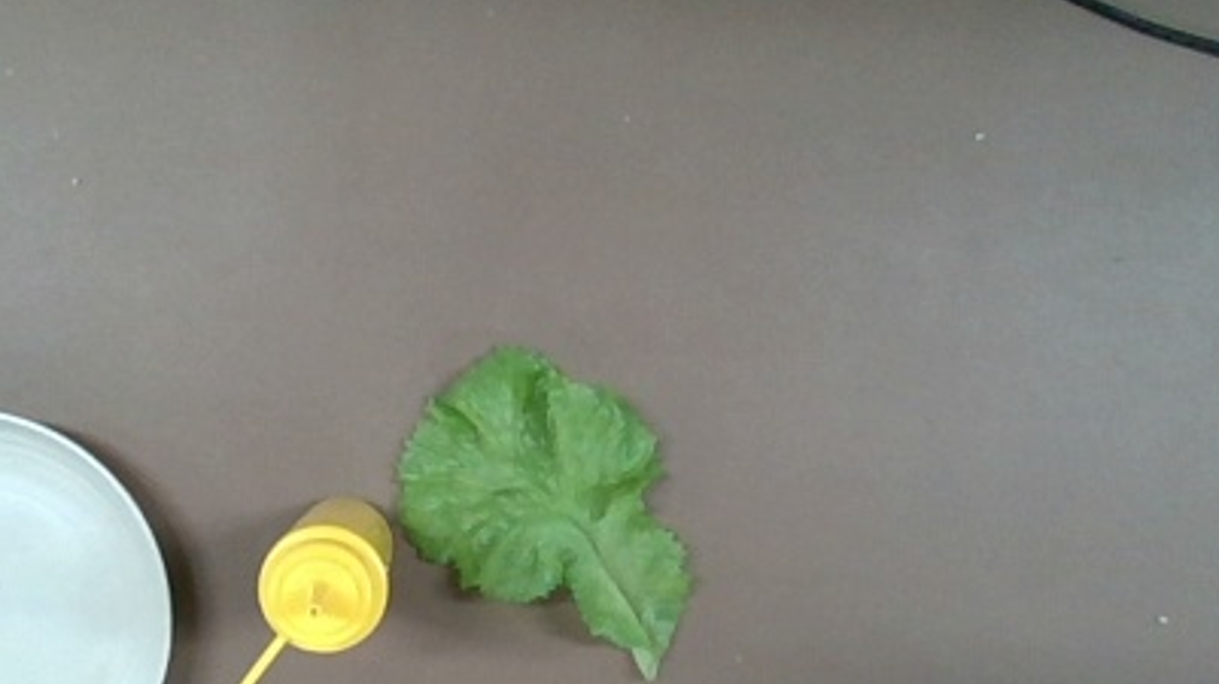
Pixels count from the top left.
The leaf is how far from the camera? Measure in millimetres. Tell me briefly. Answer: Measured from the camera, the leaf is 559 mm away.
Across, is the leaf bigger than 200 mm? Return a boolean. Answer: False
